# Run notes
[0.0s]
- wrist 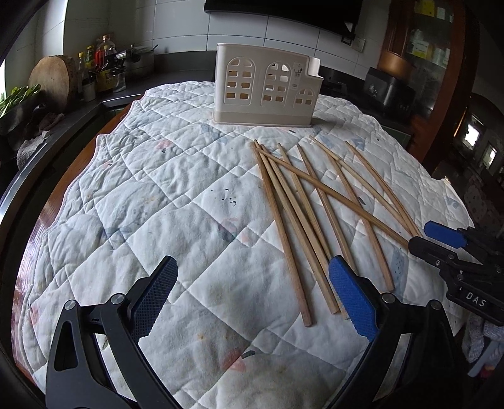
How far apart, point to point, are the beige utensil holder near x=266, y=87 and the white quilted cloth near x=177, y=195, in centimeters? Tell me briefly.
22.8 centimetres or so.
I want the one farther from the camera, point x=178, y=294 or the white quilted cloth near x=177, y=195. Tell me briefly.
Probably the white quilted cloth near x=177, y=195.
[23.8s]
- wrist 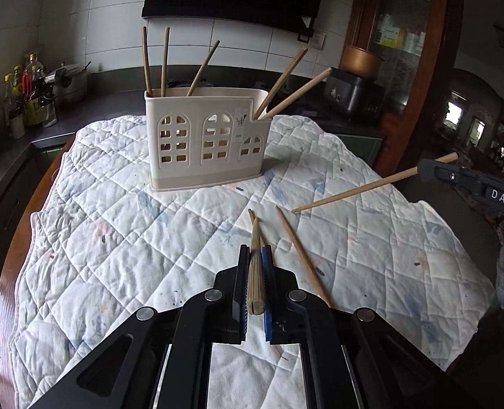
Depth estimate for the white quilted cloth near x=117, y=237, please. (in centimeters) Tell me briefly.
About 24.3 centimetres from the camera.
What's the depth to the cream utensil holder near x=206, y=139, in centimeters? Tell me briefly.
Around 29.9 centimetres.
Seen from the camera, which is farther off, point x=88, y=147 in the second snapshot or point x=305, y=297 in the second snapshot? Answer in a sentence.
Point x=88, y=147 in the second snapshot sits farther back.
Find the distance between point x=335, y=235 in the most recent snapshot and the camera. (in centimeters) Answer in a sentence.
The camera is 30.8 centimetres from point x=335, y=235 in the most recent snapshot.
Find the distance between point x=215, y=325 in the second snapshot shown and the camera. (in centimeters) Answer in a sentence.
I'd estimate 6.6 centimetres.
